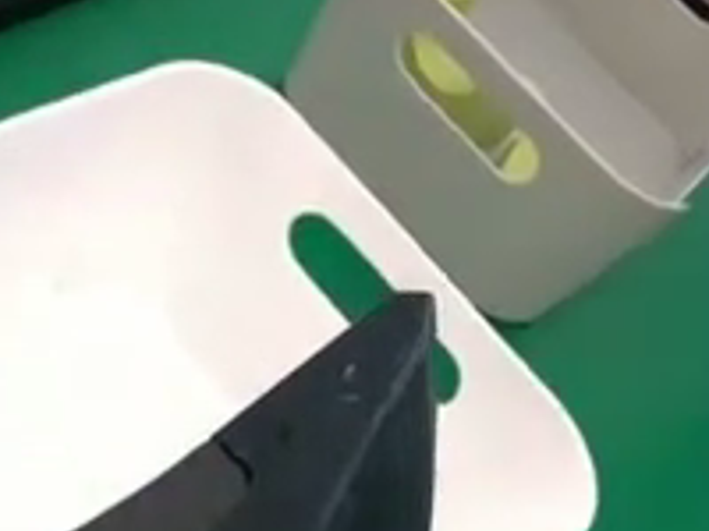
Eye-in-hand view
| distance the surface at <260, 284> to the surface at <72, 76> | 11.1 centimeters. |
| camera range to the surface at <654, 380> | 41.0 centimeters. |
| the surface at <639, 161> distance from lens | 47.6 centimeters. |
